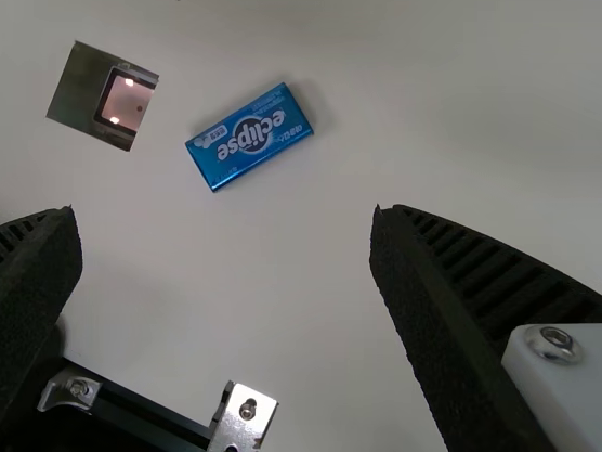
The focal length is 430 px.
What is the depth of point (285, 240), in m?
0.296
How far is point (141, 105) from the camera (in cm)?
30.6
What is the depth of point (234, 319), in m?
0.301
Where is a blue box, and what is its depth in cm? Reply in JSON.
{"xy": [271, 124], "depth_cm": 27.4}
